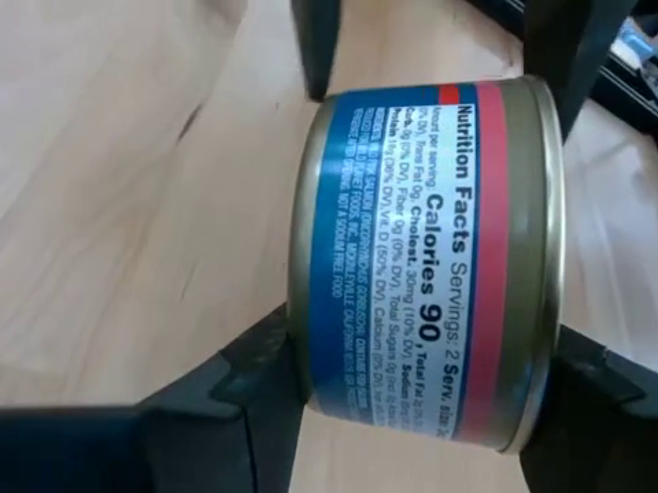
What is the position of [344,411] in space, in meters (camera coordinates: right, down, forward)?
(0.003, 0.032, 0.088)

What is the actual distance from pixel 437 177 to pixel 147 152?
6.30 inches

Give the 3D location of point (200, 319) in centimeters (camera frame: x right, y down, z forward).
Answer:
(-5.0, 2.9, 17.8)

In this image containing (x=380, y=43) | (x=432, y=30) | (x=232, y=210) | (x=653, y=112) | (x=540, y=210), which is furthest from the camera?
(x=653, y=112)

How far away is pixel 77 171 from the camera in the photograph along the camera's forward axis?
179 mm

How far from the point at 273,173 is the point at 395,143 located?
0.504 ft

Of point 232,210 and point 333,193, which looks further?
point 232,210

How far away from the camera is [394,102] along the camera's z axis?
0.280ft

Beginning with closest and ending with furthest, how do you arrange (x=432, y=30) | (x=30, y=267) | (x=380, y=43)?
(x=30, y=267) → (x=380, y=43) → (x=432, y=30)

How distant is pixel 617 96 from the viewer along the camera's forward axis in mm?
479

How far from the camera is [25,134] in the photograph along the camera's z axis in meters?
0.176

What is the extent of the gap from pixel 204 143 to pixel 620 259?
341 millimetres

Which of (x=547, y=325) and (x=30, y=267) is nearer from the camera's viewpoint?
(x=547, y=325)

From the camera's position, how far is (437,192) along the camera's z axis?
0.073m

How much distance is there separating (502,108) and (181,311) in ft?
0.462

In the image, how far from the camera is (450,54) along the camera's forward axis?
0.364 meters

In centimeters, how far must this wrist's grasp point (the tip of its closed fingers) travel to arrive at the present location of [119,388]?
10.3

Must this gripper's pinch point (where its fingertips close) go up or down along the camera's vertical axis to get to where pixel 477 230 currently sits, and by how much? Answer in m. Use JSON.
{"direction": "up", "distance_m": 0.021}

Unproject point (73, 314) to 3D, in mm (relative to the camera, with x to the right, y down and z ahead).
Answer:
(-89, 24, 158)

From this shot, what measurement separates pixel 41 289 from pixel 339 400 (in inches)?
4.89

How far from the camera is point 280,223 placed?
21.5cm

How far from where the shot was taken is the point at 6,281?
0.501ft

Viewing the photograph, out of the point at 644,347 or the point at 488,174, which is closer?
the point at 488,174

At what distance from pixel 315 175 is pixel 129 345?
119 mm

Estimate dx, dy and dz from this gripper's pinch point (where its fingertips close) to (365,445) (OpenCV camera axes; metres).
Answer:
(0.000, 0.066, 0.080)

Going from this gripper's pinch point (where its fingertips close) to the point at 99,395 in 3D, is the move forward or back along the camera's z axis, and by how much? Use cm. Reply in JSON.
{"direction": "forward", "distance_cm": 4.3}

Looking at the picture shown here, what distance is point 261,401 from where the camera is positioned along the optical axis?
0.221 feet
